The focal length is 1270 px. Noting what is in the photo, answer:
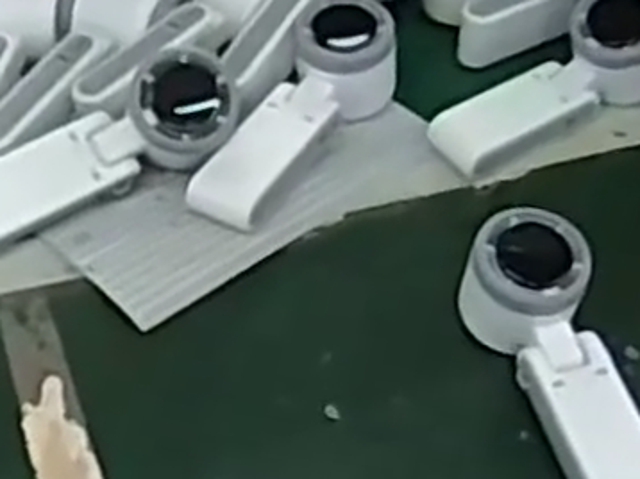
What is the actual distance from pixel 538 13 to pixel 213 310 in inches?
11.75

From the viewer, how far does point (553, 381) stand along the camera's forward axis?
1.935 ft

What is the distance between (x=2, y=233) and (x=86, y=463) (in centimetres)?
14.4

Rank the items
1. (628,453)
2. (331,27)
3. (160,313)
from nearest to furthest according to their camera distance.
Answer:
(628,453) → (160,313) → (331,27)

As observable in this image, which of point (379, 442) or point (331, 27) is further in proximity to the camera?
point (331, 27)

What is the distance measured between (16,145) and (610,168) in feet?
1.06

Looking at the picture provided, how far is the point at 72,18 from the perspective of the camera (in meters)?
0.75

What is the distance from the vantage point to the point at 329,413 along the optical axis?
61.0 centimetres

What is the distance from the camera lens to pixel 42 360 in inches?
24.53

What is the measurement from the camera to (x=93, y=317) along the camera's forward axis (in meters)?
0.64

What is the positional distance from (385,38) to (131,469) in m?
0.29

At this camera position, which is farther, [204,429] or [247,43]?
[247,43]

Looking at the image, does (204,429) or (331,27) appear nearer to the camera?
(204,429)

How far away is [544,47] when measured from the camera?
788 millimetres

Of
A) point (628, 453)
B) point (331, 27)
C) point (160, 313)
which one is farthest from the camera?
point (331, 27)

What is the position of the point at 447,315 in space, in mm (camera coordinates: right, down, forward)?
(66, 39, 650)

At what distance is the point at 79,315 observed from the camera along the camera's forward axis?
2.100ft

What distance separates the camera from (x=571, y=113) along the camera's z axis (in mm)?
733

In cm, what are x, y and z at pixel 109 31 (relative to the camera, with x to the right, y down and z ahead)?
(-12.0, -12.0, 74.4)

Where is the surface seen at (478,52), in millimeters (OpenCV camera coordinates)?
(99, -117, 789)

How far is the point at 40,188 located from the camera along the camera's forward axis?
26.60 inches

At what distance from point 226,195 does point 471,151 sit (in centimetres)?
13.9

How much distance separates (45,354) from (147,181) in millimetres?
125
